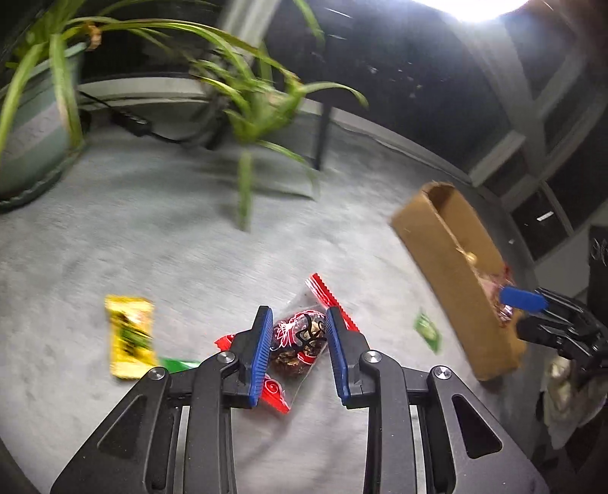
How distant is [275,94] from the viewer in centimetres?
15.1

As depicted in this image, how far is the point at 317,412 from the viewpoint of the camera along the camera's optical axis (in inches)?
5.05

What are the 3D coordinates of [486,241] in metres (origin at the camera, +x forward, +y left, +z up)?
(0.295, -0.308, 0.018)

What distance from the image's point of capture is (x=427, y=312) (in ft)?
0.725

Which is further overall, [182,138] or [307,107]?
[307,107]

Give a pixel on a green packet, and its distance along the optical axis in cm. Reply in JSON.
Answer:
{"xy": [176, 364], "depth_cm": 11.0}

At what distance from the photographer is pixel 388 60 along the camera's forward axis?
29.0 centimetres

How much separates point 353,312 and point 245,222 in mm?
113

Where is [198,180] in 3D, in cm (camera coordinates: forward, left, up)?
(18.4, 8.9, 6.2)

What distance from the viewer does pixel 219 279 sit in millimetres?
150

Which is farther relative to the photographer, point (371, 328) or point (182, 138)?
point (182, 138)

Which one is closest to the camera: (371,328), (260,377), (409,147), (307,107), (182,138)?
(260,377)

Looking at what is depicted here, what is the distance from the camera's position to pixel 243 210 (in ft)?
0.562

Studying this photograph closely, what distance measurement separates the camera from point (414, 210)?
23.4cm

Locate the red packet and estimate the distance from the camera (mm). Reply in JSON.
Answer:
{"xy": [300, 342], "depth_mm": 114}

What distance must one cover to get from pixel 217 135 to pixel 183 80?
0.151m

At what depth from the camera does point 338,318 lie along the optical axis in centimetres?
10.6

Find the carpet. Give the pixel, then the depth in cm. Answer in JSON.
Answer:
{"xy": [171, 236], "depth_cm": 15.0}

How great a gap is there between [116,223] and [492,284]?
15.11 inches

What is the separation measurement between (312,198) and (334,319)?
15.3 centimetres

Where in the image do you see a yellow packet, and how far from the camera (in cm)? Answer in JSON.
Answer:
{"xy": [131, 336], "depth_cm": 10.0}
